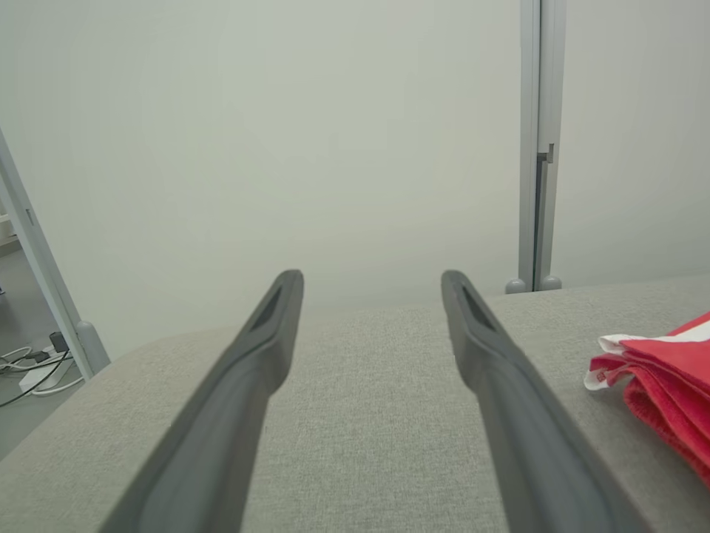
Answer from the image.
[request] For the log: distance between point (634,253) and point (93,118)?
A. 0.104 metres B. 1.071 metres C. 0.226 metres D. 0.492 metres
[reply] B
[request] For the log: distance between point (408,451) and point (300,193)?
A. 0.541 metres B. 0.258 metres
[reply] A
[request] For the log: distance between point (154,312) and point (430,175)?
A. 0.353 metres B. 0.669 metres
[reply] B
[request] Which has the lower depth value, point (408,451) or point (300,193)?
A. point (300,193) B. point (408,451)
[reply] B
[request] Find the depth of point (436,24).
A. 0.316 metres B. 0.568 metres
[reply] B
